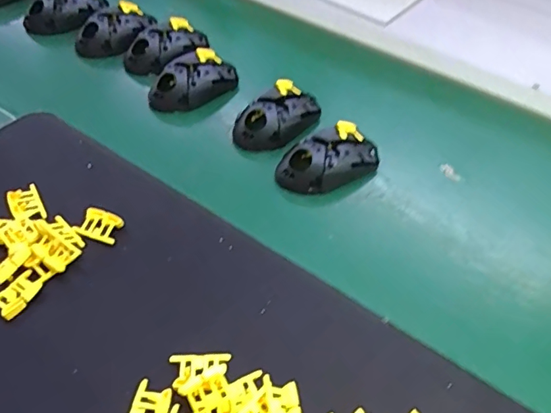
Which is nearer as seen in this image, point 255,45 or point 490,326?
point 490,326

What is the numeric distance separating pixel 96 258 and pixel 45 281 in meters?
0.045

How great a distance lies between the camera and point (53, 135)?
0.523 metres

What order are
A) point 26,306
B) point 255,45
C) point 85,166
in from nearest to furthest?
point 26,306 → point 85,166 → point 255,45

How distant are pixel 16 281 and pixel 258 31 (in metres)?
0.566

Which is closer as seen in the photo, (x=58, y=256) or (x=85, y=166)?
(x=58, y=256)

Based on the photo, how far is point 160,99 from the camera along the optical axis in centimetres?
59.0

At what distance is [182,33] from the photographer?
26.22 inches

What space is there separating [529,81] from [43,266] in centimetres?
66.2

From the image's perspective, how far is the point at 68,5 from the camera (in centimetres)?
70.4

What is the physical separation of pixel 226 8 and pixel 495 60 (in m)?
0.460

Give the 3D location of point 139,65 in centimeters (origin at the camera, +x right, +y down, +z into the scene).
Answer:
(-18.0, -18.6, 64.8)

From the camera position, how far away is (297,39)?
0.742m

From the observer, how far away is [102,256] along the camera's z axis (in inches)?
17.16

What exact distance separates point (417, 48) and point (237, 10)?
1.034 ft

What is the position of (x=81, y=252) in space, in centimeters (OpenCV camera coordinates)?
(-17.3, 4.1, 43.5)

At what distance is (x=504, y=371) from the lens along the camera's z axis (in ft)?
2.268

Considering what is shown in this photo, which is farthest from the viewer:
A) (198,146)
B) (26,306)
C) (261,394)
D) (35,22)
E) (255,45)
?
(255,45)

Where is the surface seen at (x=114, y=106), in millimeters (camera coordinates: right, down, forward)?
(-222, -138, 677)

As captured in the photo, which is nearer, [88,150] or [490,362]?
[88,150]

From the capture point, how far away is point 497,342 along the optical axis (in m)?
0.713

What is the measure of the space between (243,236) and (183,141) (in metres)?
0.220

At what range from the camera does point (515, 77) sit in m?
0.690
